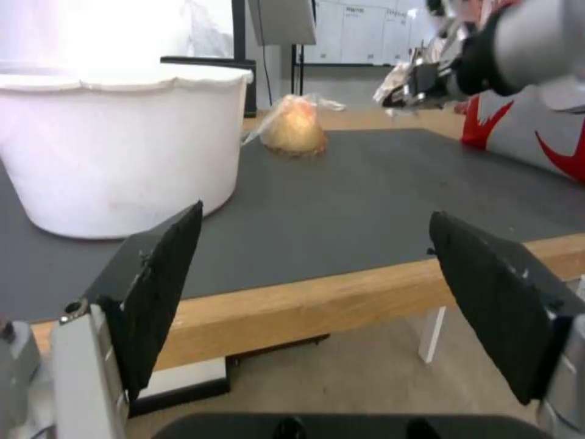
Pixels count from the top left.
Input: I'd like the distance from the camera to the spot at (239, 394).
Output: 1.090 metres
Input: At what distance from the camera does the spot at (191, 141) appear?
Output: 0.242 metres
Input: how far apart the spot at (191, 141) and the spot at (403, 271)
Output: 0.190 metres
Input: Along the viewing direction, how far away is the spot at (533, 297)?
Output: 0.078 metres
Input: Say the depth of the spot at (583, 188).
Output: 0.398 metres
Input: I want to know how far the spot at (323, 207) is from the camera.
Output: 0.317 metres
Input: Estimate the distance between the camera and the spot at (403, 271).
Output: 0.241 metres
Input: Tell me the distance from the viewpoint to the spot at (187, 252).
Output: 0.116 metres
